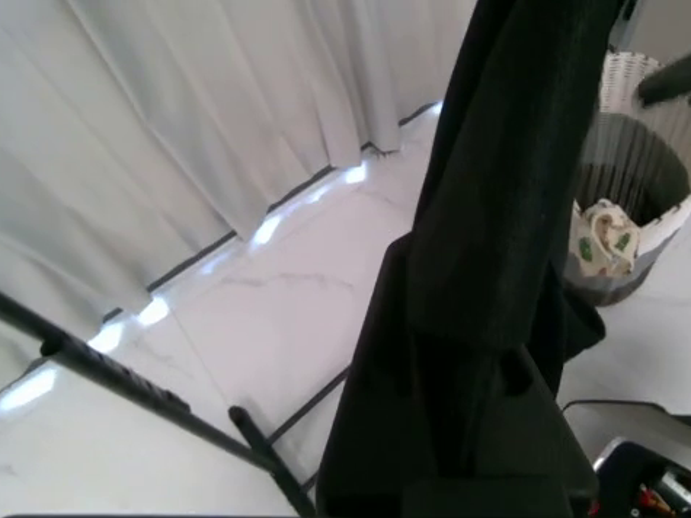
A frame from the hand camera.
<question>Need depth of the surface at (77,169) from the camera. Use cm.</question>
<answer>About 120.4 centimetres.</answer>
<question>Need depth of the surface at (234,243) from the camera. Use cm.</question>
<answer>About 151.3 centimetres.</answer>
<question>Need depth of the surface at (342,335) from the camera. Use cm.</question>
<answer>About 127.2 centimetres.</answer>
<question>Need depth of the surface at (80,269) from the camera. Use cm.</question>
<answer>About 128.8 centimetres.</answer>
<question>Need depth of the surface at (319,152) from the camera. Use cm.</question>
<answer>About 154.3 centimetres.</answer>
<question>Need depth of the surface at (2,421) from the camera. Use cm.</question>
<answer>About 134.4 centimetres.</answer>
